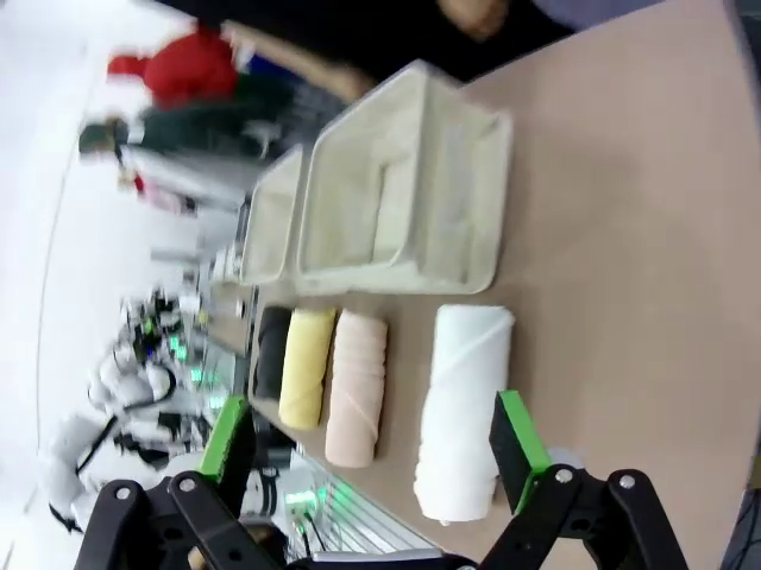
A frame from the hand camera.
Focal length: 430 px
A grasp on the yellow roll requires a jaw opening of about 0.075 m.
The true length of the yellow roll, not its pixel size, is 0.219 m.
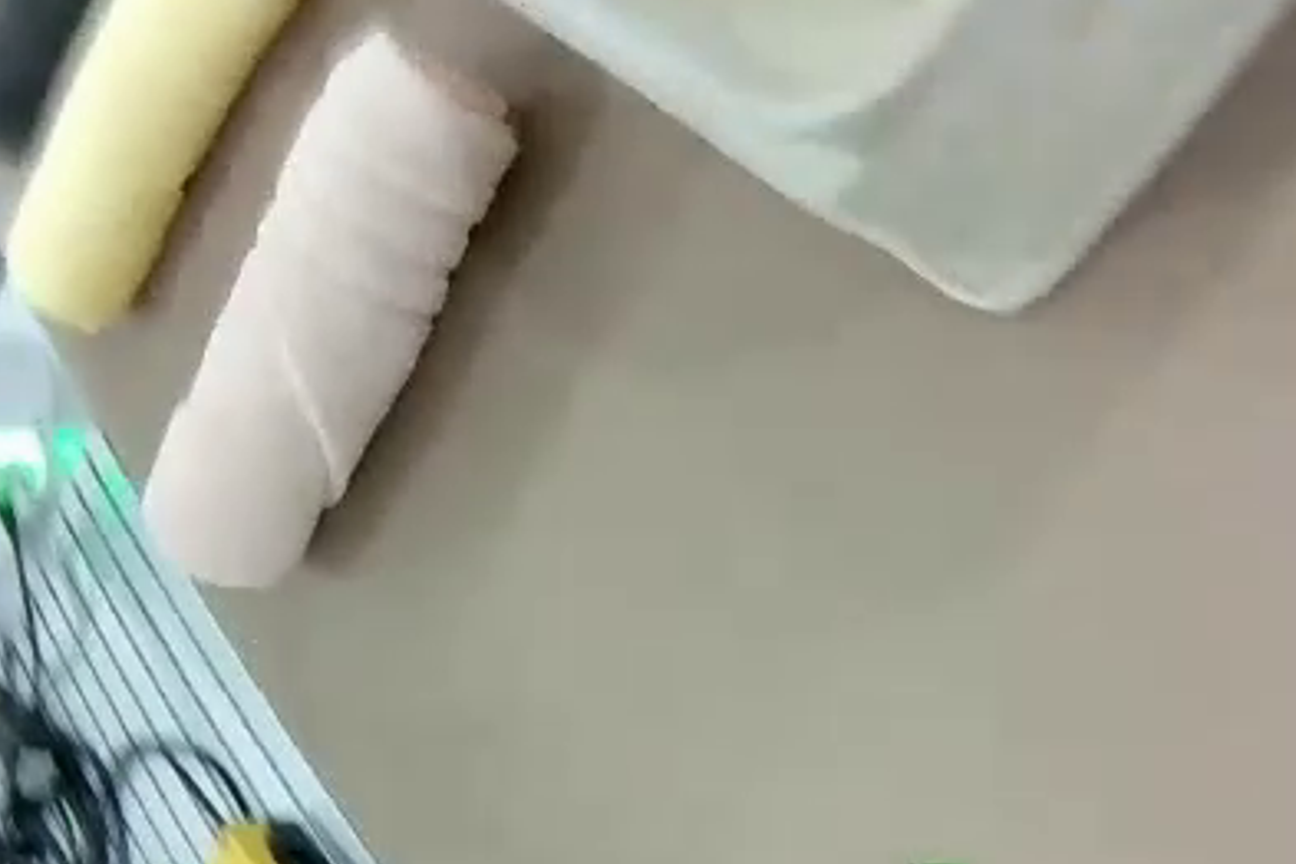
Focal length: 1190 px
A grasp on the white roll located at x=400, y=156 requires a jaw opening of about 0.072 m.
